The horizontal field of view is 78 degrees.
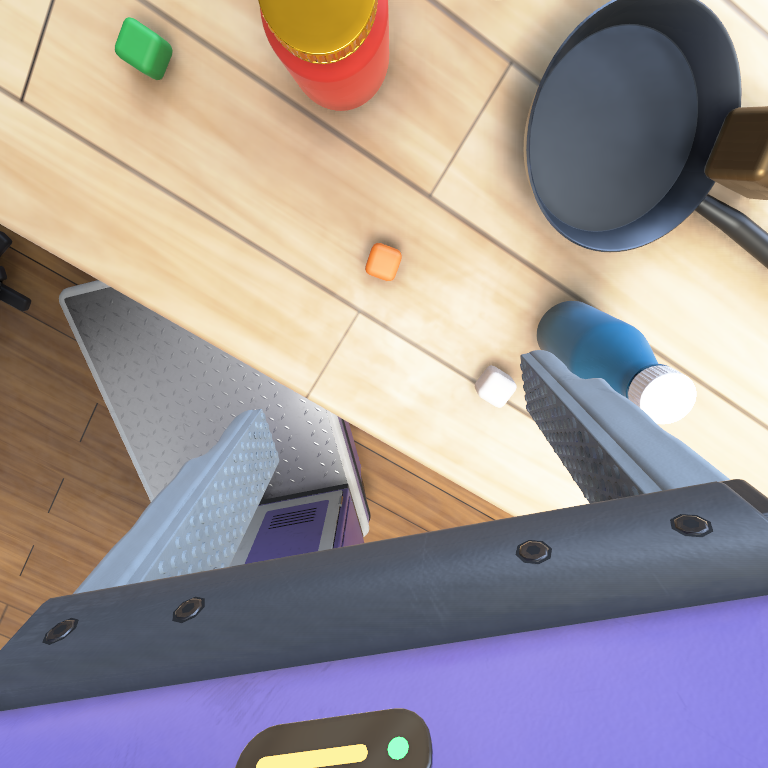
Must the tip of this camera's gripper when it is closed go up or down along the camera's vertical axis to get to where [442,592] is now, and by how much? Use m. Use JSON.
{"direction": "down", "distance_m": 0.017}

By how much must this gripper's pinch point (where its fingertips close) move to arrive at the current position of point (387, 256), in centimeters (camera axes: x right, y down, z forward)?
(-0.1, -12.0, 22.5)

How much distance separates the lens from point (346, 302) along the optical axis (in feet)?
1.486

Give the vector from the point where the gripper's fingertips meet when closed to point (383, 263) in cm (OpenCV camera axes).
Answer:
(-0.4, -11.5, 22.7)

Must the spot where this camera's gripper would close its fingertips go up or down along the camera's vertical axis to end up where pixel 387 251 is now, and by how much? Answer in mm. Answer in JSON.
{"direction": "up", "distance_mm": 125}

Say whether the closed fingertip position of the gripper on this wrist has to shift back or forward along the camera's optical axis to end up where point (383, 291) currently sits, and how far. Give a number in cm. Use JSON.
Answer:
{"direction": "forward", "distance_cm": 26.3}

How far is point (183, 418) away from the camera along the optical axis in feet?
3.615

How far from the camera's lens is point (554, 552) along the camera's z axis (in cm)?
6.4

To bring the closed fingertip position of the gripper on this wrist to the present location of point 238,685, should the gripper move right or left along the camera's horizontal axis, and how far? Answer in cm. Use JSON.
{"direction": "left", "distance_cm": 2.1}

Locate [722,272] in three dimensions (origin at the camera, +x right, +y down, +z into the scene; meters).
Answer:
(0.312, -0.103, 0.438)

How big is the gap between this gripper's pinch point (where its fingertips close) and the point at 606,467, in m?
0.094

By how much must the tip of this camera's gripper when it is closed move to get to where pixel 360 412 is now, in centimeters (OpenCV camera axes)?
(-2.8, 1.9, 30.6)

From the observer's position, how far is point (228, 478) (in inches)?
5.74

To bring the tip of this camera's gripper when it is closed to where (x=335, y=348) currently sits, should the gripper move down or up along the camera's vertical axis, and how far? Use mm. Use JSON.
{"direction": "up", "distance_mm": 45}

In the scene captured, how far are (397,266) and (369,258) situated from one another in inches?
1.00

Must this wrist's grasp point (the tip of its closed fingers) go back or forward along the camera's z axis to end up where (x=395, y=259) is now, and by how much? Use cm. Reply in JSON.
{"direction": "forward", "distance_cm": 22.6}

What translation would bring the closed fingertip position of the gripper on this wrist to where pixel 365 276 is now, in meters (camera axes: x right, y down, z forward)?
(-0.021, -0.111, 0.259)

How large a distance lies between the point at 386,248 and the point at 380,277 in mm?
25

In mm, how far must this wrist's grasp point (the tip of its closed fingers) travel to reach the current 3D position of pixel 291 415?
937

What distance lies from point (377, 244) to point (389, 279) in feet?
0.103
